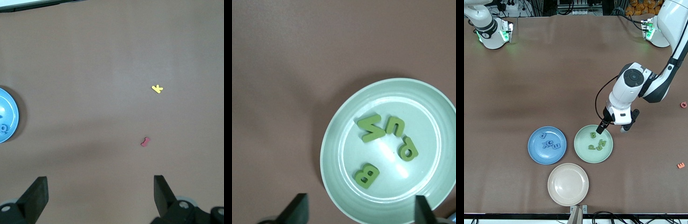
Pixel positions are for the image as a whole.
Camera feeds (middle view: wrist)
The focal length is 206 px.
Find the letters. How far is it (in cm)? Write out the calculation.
Pixel: (367, 176)
Endpoints: (359, 184), (374, 166)
Span in pixels = sqrt((374 - 359)**2 + (184 - 166)**2) = 23 px
Actual span ~ 3.2 cm
Distance from the camera = focal length * actual span / span in pixels = 206 * 3.2 / 23 = 28.7 cm
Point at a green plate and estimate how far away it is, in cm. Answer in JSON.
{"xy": [330, 159], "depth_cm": 24.9}
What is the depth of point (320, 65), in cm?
24.2
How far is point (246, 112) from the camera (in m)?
0.229
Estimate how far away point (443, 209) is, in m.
0.330
